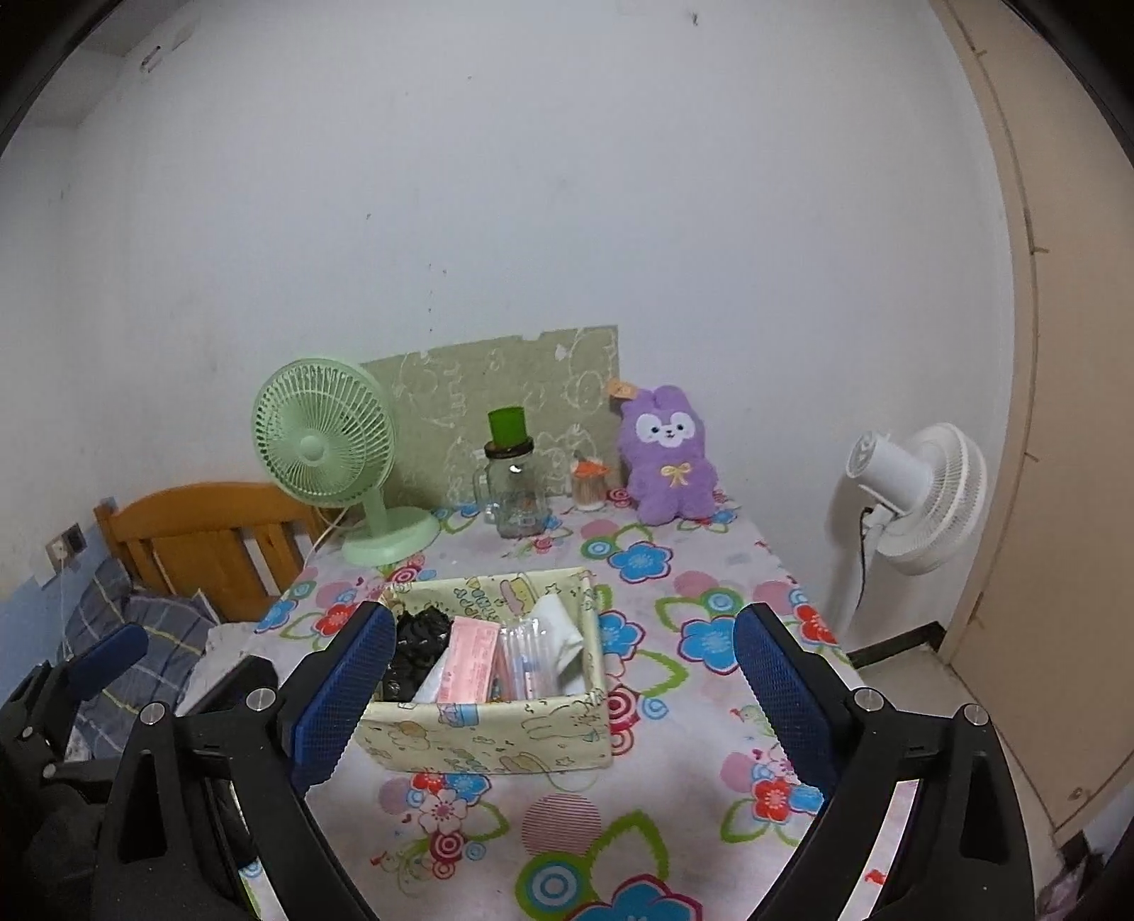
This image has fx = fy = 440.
**Question:** If you flipped this picture across its vertical axis, on which side of the white floor fan @ <914, 496> would the green desk fan @ <333, 454> be: left or right?
**Answer:** right

**Question:** Turn this picture upside down. Is the purple plush toy @ <666, 458> then on the right or left of the green desk fan @ <333, 454>?
**Answer:** left

**Question:** To bring the purple plush toy @ <666, 458> into the middle of the view after focusing on the pink packet @ <468, 659>, should I tell the operator to pan right or left?
**Answer:** right

**Question:** If the pink packet @ <468, 659> is handed over to where the white floor fan @ <914, 496> sits, which way does it travel in the image, right or left?
**Answer:** right

